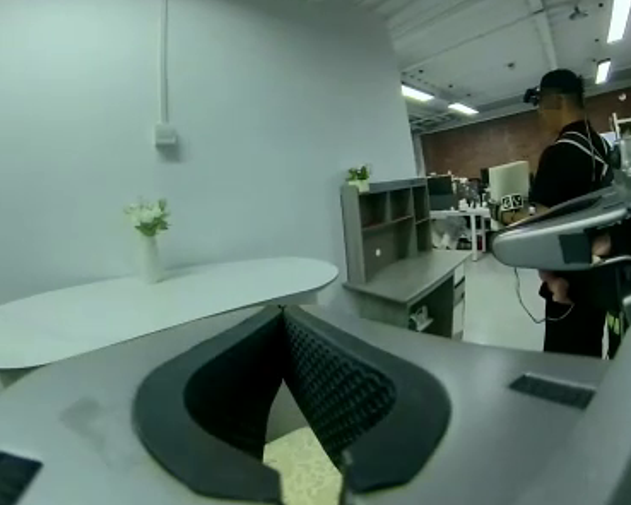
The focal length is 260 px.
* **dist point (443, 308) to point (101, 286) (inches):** 76.9
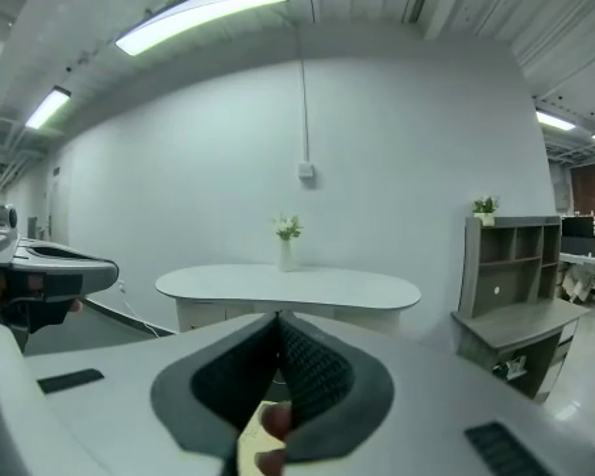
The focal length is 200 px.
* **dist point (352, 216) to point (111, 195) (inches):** 80.0
